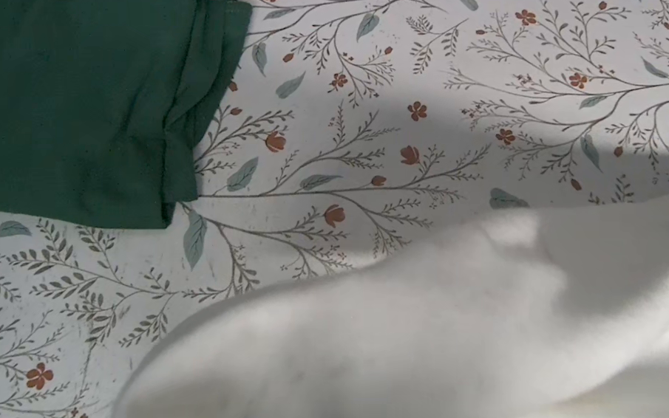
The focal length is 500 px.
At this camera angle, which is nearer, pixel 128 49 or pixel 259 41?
pixel 128 49

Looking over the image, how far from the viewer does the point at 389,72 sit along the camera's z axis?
414mm

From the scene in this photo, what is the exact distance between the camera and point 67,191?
0.353m

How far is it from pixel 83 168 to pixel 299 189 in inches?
5.75

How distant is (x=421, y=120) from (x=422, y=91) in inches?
1.06

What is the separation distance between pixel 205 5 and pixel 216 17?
0.012m

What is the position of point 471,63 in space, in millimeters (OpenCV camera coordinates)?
(122, -120, 415)

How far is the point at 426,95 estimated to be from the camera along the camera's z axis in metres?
0.405

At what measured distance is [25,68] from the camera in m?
0.369

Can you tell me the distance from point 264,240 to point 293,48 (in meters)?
0.162

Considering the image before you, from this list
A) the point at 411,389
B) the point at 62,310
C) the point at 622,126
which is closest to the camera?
the point at 411,389

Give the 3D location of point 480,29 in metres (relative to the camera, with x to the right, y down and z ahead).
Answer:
(0.134, -0.154, 0.428)

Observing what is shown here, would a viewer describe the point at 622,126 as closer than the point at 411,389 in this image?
No

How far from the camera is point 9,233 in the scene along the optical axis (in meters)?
0.375

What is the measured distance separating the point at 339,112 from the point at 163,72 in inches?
5.28

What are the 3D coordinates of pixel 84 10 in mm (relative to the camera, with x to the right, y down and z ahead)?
(-189, -144, 387)

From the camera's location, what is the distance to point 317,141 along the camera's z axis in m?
0.392

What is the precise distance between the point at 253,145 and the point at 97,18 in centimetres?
14.7

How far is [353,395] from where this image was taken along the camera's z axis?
0.103m

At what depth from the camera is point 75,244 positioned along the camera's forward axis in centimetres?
37.0

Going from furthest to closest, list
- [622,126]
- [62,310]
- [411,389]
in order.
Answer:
[622,126] > [62,310] > [411,389]

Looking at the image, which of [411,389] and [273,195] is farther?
[273,195]

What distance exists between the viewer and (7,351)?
1.138ft
